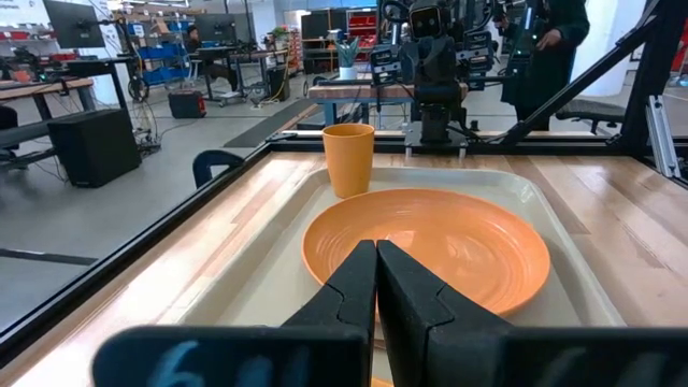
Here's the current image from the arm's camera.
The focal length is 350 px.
distance camera to the spot at (300, 90): 18.4 ft
distance camera to the spot at (49, 154): 9.5 ft
distance camera to the spot at (547, 159): 2.2 ft
distance camera to the spot at (130, 134): 10.3 ft
distance camera to the spot at (361, 171): 1.7 ft
distance camera to the spot at (18, 301): 5.4 ft
depth of the spot at (89, 277): 1.2 ft
range the spot at (130, 134) to the spot at (18, 301): 6.1 ft
